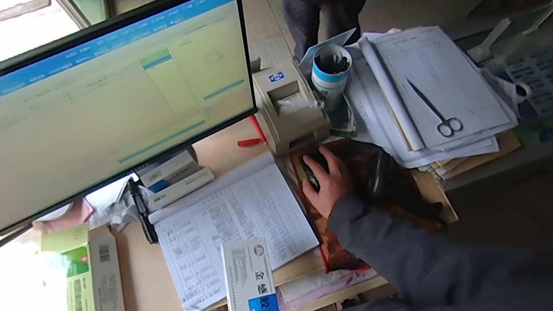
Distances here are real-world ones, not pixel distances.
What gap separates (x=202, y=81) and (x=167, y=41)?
102 mm

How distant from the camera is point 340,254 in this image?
584mm

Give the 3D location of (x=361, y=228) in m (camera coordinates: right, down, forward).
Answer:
(0.149, 0.127, 0.516)

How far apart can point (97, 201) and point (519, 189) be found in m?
1.987

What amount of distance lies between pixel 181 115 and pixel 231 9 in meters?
0.210

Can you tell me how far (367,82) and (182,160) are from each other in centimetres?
43.1

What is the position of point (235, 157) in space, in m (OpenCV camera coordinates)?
(-0.095, 0.004, 0.682)

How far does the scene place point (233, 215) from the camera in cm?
60.9

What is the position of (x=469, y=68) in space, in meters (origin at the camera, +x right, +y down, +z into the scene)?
(0.438, -0.198, 0.668)

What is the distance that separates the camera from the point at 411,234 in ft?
1.491

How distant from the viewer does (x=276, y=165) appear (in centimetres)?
63.6

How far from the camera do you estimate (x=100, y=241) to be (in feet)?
1.891

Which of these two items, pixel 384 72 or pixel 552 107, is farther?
pixel 552 107

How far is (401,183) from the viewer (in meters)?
0.623

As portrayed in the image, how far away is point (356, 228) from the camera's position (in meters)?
0.519

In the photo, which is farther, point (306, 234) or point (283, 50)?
point (283, 50)

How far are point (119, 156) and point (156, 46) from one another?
25.0 centimetres

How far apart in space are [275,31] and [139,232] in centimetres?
169.8

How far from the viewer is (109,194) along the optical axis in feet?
2.081

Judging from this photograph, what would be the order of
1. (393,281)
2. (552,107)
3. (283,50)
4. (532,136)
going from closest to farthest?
(393,281)
(552,107)
(532,136)
(283,50)

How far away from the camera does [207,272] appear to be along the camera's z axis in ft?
1.877

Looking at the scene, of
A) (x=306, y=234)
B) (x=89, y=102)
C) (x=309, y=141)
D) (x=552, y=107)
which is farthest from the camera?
(x=552, y=107)

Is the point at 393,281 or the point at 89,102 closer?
the point at 89,102
